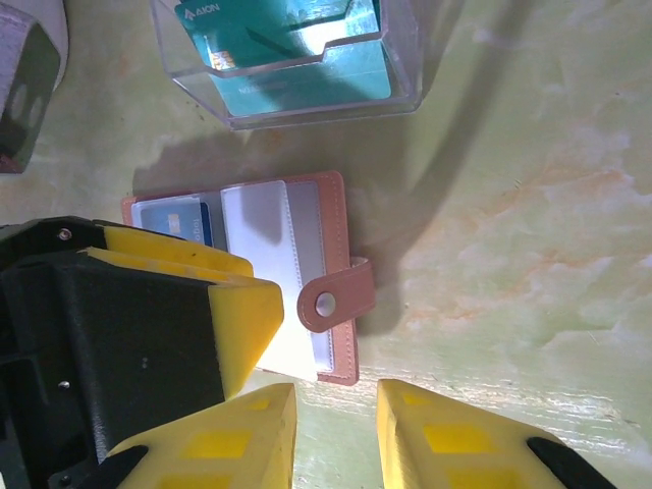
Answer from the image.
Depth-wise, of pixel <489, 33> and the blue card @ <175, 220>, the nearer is pixel <489, 33>.
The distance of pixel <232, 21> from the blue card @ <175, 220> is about 11.1 cm.
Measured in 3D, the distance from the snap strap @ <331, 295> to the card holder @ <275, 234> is 5.5 cm.
